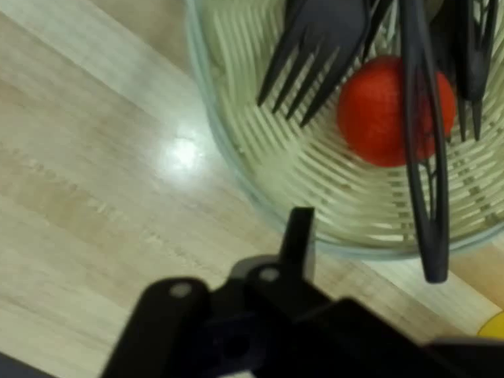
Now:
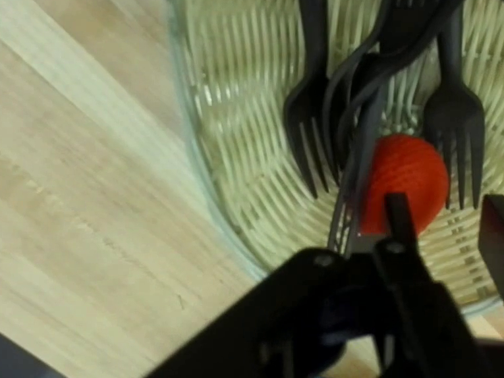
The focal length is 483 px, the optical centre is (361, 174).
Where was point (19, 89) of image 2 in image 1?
[72, 98]
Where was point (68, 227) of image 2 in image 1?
[135, 244]
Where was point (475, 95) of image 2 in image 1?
moved
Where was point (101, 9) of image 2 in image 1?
out of view
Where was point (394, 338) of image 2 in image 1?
on the gripper
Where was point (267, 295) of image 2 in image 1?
on the gripper
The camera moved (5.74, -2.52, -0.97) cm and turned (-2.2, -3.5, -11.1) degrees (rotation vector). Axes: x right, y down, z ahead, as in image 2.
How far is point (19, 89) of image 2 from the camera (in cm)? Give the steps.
Match in image 1: (72, 98)
Lens distortion: small
With the camera's turn undone = (72, 98) rotated by (2.2, 3.5, 11.1) degrees = (129, 31)
Shift in x = 129 - 19 = 110 px
Pixels from centre = 129 - 361 = -232 px
Depth = (focal length * move right - pixels from centre * move ahead) / shift = (483 * 5.74 - (-232) * (-0.97)) / 110 = (2772.42 - 225.04) / 110 = 2547.38 / 110 = 23.2 cm
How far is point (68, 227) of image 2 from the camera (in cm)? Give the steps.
Match in image 1: (135, 244)
Lens distortion: small
With the camera's turn undone = (135, 244) rotated by (2.2, 3.5, 11.1) degrees = (163, 183)
Shift in x = 163 - 68 = 95 px
Pixels from centre = 163 - 361 = -198 px
Depth = (focal length * move right - pixels from centre * move ahead) / shift = (483 * 5.74 - (-198) * (-0.97)) / 95 = (2772.42 - 192.06) / 95 = 2580.36 / 95 = 27.2 cm
